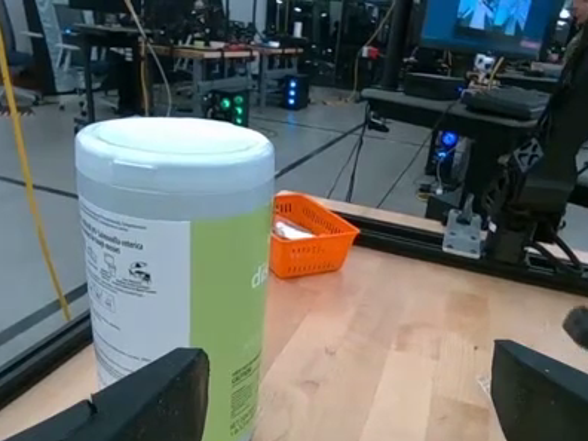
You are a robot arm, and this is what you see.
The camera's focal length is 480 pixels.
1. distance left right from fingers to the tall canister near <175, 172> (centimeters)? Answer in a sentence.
With respect to the gripper tips, the lateral displacement of the tall canister near <175, 172> is 7.0 cm left.
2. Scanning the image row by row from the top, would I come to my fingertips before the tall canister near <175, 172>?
No.
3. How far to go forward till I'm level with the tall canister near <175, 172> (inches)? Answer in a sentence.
Only counting the approach direction, the tall canister near <175, 172> is forward of the fingertip plane by 5.1 in.
